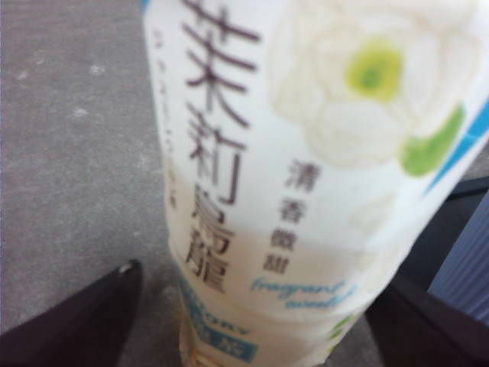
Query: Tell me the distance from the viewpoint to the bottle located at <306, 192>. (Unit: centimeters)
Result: I'd say 5.2cm.
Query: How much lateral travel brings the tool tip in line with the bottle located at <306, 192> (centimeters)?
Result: Roughly 0.7cm to the right.
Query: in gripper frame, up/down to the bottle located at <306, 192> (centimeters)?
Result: Move 5.2cm up.
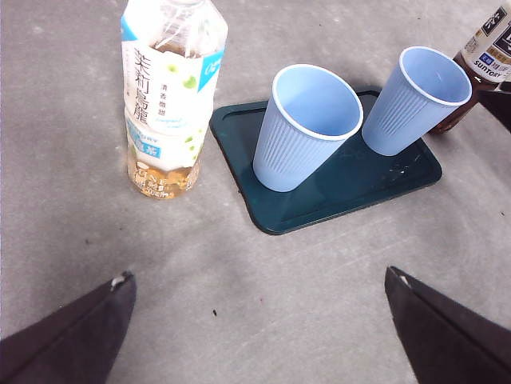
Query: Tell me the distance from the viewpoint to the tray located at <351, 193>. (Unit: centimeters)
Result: I'd say 41.0cm.
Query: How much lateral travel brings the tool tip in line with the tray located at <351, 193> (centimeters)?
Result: Roughly 10.1cm to the right.
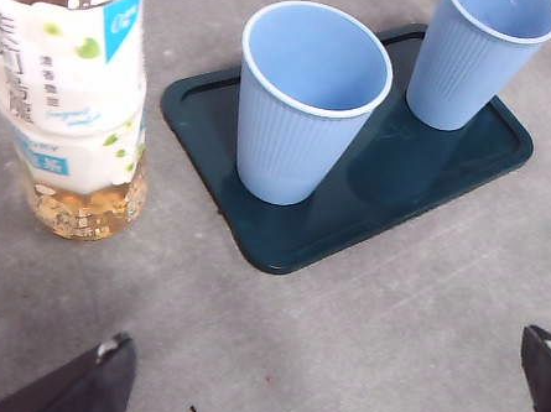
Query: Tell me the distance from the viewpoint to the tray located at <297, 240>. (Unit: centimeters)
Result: I'd say 36.4cm.
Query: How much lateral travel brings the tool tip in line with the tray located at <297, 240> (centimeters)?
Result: Roughly 2.2cm to the left.
